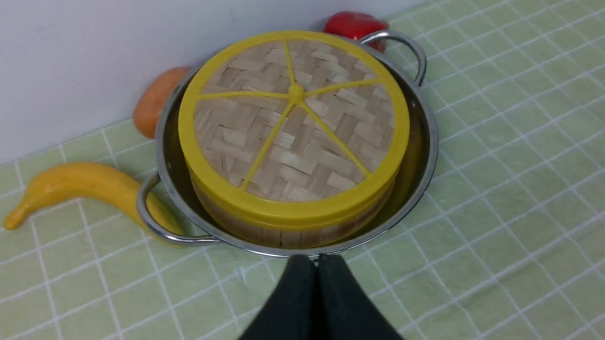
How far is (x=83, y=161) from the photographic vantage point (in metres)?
0.53

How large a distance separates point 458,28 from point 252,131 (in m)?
0.39

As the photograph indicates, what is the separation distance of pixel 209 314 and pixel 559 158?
0.42 meters

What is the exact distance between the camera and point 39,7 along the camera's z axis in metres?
0.41

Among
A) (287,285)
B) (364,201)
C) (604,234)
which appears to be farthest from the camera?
(604,234)

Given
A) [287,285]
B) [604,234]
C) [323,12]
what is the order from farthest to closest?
[323,12] → [604,234] → [287,285]

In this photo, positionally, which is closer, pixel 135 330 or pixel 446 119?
pixel 135 330

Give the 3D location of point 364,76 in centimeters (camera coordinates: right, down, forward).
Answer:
(6.1, -9.2, 47.4)

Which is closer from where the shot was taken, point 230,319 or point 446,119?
point 230,319

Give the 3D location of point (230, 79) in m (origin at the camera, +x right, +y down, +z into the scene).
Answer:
(-0.068, -0.087, 0.461)

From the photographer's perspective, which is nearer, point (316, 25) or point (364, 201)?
point (364, 201)

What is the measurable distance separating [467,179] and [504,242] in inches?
3.13

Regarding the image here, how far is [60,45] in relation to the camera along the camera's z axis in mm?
454

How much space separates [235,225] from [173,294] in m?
0.09

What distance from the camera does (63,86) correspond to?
490 millimetres

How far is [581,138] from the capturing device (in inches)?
22.32

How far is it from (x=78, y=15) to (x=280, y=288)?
1.407ft

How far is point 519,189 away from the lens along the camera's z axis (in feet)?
1.72

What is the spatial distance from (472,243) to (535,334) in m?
0.10

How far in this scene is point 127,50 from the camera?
49.8cm

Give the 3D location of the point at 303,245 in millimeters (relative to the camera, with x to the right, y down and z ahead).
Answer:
(1, 67, 428)

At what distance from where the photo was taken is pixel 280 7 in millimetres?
565

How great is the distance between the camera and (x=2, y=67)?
1.445 feet
